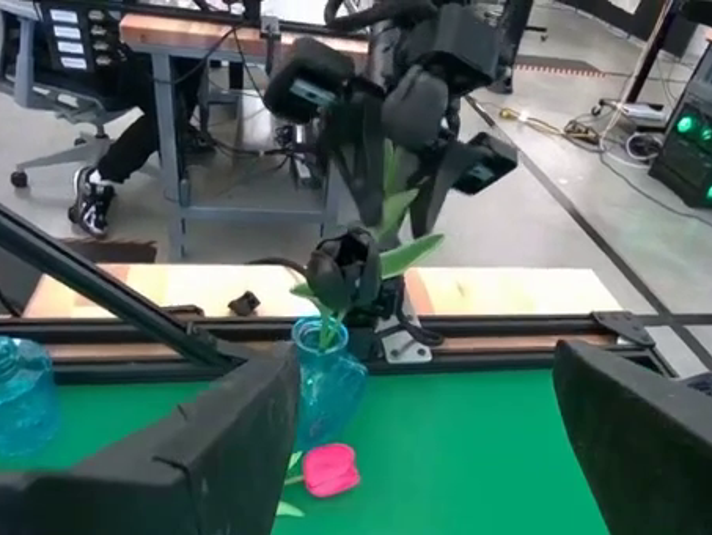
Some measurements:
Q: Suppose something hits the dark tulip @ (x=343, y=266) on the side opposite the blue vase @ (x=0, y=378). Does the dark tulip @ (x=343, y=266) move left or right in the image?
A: left
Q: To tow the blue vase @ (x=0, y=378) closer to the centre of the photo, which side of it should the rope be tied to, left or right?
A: right
